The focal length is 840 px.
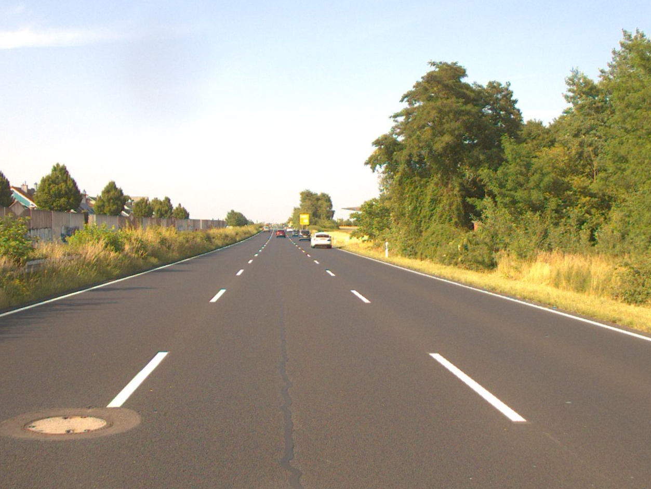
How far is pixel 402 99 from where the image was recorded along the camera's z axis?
5702 cm

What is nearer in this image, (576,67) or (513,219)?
(513,219)

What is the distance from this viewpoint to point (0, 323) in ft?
45.8

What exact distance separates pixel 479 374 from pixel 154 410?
379 cm

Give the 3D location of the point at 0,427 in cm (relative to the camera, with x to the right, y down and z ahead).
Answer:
(-256, 137, 657)

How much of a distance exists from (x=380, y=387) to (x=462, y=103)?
47452mm

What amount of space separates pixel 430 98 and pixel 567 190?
34.4 feet

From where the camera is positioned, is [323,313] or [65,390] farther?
[323,313]

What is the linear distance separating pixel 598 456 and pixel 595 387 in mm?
2983

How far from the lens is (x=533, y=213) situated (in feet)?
151

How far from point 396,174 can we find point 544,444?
49006 mm

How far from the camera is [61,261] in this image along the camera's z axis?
2323cm

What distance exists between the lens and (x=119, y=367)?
954cm

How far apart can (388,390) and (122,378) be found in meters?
2.83

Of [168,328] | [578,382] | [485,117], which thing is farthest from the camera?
[485,117]

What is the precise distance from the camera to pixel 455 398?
801 cm

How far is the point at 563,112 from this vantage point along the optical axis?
52.6m

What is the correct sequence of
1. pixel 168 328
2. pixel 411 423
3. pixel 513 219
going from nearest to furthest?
pixel 411 423
pixel 168 328
pixel 513 219

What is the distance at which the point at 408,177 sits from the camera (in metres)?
54.9

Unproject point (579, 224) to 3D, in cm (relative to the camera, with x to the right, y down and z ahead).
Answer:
(1384, -101, 4623)

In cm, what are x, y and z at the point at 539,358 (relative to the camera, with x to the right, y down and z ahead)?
(268, 136, 1060)

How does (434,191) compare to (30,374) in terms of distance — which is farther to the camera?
(434,191)

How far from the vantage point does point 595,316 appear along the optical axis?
16636mm
